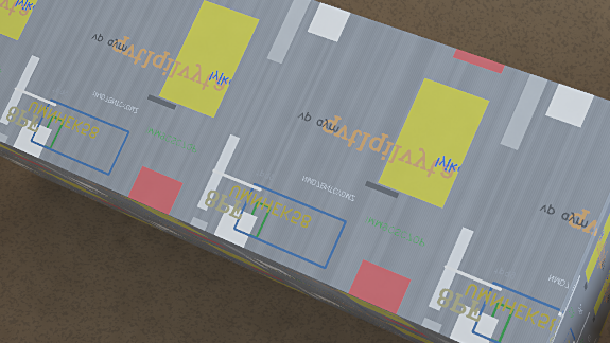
**is the box located at [260, 127] closer than 43 cm to the camera
Answer in JSON.**
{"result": true}

**is point [163, 118] closer than 70 cm to the camera
Answer in JSON.**
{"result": true}

**is point [225, 101] closer than 67 cm to the camera
Answer in JSON.**
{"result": true}

**is point [342, 168] closer than 20 cm to the camera
Answer in JSON.**
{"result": false}

**is point [144, 94] closer than 10 cm to the camera
Answer in JSON.**
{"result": false}

**is point [457, 24] closer than 30 cm to the camera
Answer in JSON.**
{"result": false}

**What depth does the camera see point [114, 275] at in centimeters? Answer in JSON.**
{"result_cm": 44.9}

**From where this photo was taken, how far away is point [338, 87] in centimeters? Answer in JSON.**
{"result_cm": 30.8}

